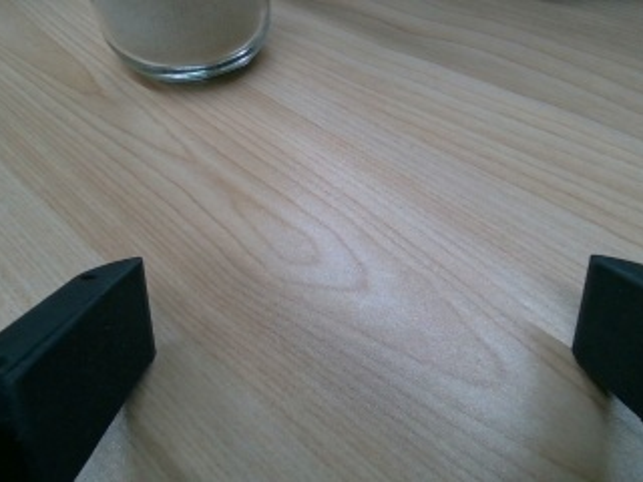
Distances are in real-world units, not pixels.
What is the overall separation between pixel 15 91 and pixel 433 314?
0.10 metres

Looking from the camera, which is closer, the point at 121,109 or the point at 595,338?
the point at 595,338

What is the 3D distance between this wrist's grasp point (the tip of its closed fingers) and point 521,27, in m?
0.08

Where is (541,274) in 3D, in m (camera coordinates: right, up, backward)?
(0.034, -0.005, -0.067)

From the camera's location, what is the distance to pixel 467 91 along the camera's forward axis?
0.10 m

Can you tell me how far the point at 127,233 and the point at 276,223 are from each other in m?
0.03

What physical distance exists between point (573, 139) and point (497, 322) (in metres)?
0.05

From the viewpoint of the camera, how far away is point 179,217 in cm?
7.4

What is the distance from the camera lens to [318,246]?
70 millimetres

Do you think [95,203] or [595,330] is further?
[95,203]

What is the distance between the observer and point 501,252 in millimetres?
70

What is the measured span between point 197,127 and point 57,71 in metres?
0.04

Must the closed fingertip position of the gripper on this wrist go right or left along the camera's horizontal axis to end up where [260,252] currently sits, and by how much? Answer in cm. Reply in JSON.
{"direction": "left", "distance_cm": 1.8}

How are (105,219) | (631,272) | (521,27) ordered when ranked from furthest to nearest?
1. (521,27)
2. (105,219)
3. (631,272)

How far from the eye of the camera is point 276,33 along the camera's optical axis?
111 millimetres

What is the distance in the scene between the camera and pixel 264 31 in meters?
0.10

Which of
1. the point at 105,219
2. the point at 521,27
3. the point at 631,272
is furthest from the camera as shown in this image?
the point at 521,27

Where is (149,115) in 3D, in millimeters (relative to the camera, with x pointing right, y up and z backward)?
(-36, 26, -90)

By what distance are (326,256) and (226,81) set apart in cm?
5.2

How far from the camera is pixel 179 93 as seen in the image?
0.311 ft

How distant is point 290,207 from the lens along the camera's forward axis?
7.5 cm

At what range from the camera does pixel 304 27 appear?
113 mm

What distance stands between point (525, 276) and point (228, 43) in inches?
2.87

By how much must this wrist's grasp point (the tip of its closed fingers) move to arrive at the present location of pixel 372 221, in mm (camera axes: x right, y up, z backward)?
(0, 10, 39)

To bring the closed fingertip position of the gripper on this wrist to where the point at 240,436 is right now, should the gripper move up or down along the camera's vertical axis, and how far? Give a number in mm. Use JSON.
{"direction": "down", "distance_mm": 17}

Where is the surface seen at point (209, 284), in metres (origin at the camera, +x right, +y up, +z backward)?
(-0.017, -0.007, -0.066)

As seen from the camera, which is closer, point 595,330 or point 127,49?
point 595,330
